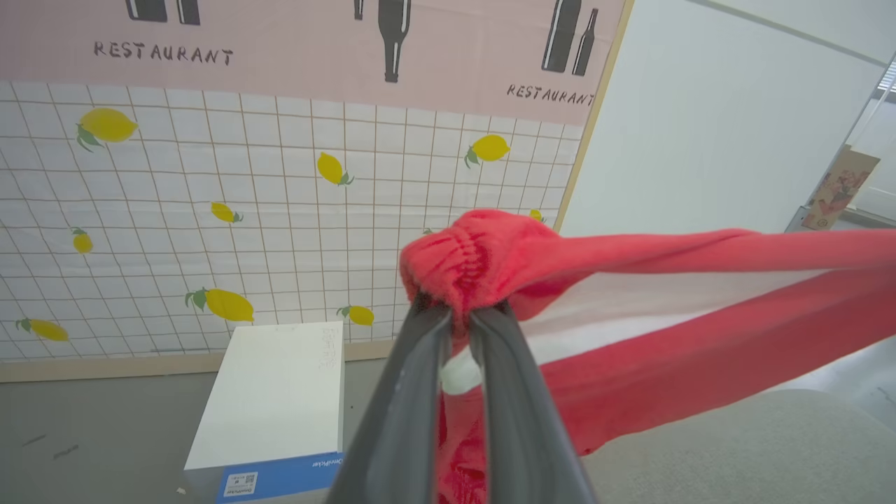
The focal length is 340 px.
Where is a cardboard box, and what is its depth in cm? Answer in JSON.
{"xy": [266, 452], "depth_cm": 51.4}
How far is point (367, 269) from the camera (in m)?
0.698
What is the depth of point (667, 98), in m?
0.845
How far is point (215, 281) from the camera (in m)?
0.636
